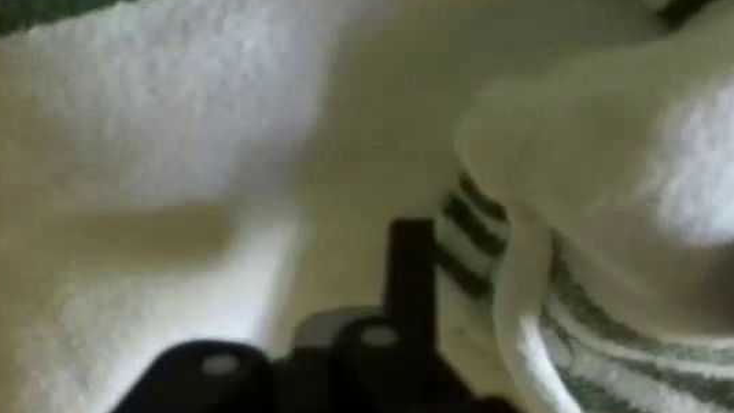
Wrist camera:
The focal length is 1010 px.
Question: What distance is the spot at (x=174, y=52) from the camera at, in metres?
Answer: 0.165 m, roughly.

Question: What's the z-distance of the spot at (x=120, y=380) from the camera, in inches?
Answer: It's roughly 7.3 in from the lens.

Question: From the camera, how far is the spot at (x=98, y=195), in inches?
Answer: 6.9 in, roughly.

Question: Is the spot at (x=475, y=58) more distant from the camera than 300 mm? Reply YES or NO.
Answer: NO

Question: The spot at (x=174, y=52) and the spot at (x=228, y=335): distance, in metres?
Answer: Approximately 0.054 m.

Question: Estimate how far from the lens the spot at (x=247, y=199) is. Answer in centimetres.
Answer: Somewhere near 17.7 cm.

